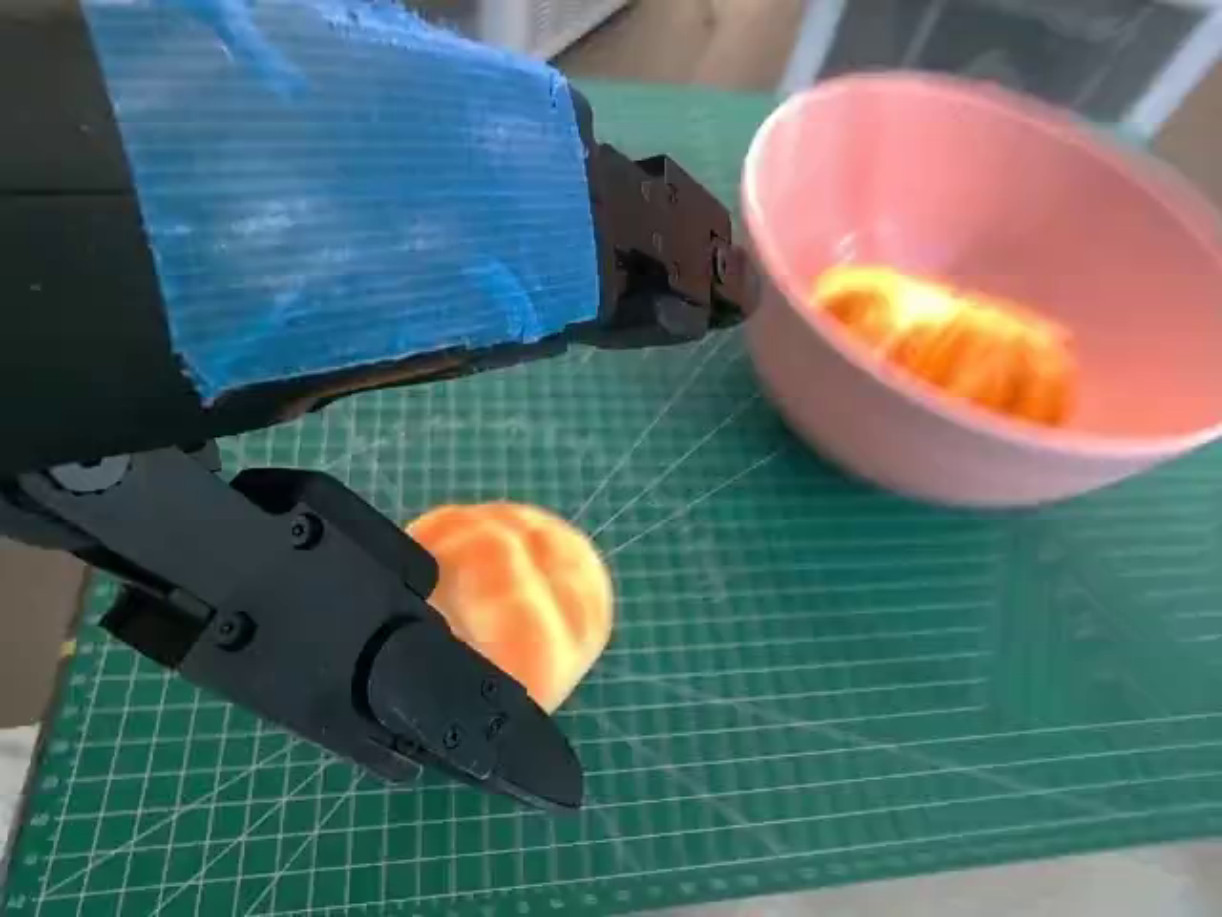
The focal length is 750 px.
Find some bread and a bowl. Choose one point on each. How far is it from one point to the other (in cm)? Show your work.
Bread: pixel (995, 354), depth ≈ 26.2 cm
Bowl: pixel (948, 180), depth ≈ 34.7 cm
Offset across the image ≈ 9.6 cm
Depth offset = 34.7 − 26.2 = 8.5 cm
Straight-line distance = √(offset across the image² + depth offset²) = √(9.6² + 8.5²) = 12.8 cm
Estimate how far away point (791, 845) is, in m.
0.229
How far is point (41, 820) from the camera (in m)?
0.203
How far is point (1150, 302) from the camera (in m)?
0.299
